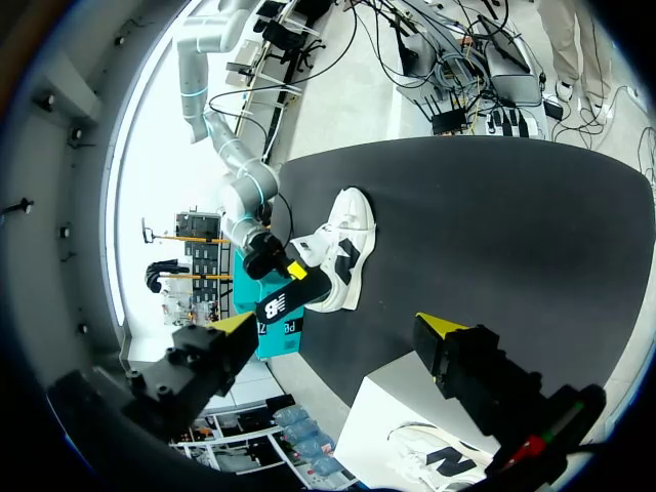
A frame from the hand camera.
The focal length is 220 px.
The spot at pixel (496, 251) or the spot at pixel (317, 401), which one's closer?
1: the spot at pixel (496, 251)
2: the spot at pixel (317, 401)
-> 1
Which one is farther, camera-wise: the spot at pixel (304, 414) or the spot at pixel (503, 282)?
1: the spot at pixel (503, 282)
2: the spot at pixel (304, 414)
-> 2
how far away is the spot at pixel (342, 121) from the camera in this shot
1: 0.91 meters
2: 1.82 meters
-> 2
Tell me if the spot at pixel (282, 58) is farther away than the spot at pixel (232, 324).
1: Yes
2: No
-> 1
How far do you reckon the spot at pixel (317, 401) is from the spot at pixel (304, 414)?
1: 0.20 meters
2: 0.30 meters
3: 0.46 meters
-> 3
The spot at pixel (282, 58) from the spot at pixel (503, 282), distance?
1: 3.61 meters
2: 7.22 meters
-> 1
